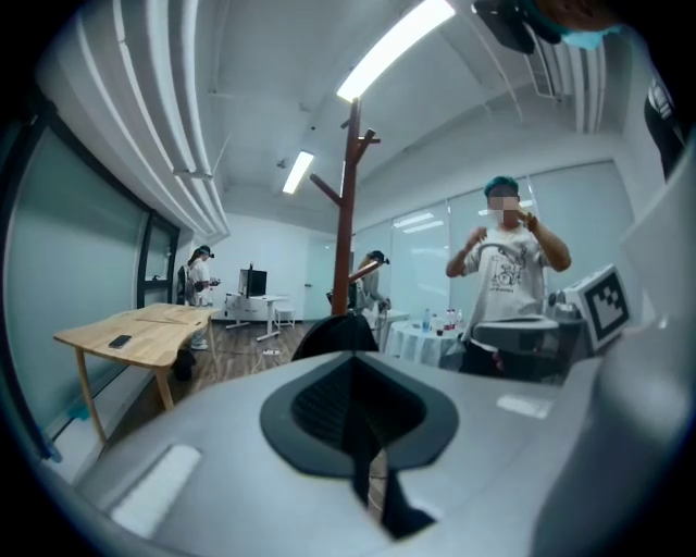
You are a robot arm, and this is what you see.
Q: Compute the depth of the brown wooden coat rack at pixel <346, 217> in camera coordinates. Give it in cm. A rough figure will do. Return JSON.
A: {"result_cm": 36}
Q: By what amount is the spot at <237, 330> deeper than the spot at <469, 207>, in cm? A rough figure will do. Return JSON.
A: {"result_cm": 119}
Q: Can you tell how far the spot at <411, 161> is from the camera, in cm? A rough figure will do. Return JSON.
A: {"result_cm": 274}
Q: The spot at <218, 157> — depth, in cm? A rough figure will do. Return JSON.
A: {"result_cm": 217}
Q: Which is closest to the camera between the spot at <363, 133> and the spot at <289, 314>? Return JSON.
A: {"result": "spot at <363, 133>"}
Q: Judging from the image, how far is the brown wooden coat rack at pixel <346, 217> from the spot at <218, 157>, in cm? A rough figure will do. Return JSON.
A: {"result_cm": 366}
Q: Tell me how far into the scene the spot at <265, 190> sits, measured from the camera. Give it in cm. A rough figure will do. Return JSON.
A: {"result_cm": 389}
